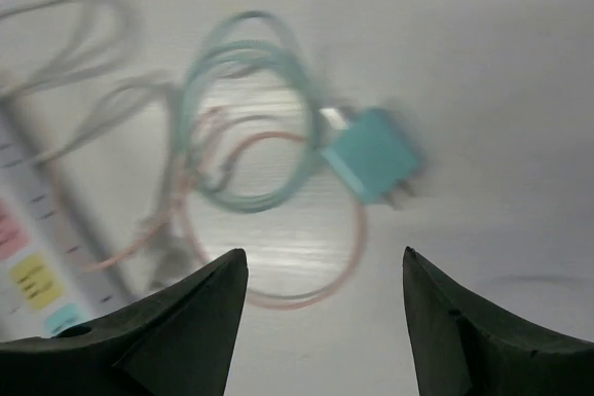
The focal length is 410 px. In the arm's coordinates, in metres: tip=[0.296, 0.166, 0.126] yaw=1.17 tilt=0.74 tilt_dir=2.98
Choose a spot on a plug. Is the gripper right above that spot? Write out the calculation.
Plug: at (371, 155)
Going straight down, the gripper lands at: (369, 209)
Error right in the picture ≈ 0.004 m
Error up in the picture ≈ 0.036 m
Picture right, in the arm's axes = (cos(yaw), sin(yaw)) = (cos(1.17), sin(1.17)) = (0.390, 0.921)
Picture up, in the arm's axes = (-sin(yaw), cos(yaw)) = (-0.921, 0.390)
Move = error right * picture right + error up * picture up = 0.004 * (0.390, 0.921) + 0.036 * (-0.921, 0.390) = (-0.032, 0.018) m
Goal = tip + move = (0.296, 0.166) + (-0.032, 0.018) = (0.264, 0.184) m
Distance to move = sqrt((-0.032)^2 + 0.018^2) = 0.037 m
Lined up (within 0.02 m)? 0.037 >= 0.02, so no
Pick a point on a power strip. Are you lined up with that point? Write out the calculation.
Power strip: at (48, 296)
Going straight down, the gripper lands at: (369, 209)
Error right in the picture ≈ -0.223 m
Error up in the picture ≈ -0.064 m
Picture right, in the arm's axes = (cos(yaw), sin(yaw)) = (cos(1.17), sin(1.17)) = (0.390, 0.921)
Picture up, in the arm's axes = (-sin(yaw), cos(yaw)) = (-0.921, 0.390)
Move = error right * picture right + error up * picture up = -0.223 * (0.390, 0.921) + (-0.064) * (-0.921, 0.390) = (-0.028, -0.230) m
Goal = tip + move = (0.296, 0.166) + (-0.028, -0.230) = (0.268, -0.064) m
Distance to move = sqrt((-0.028)^2 + (-0.230)^2) = 0.232 m
Lined up (within 0.02 m)? 0.232 >= 0.02, so no
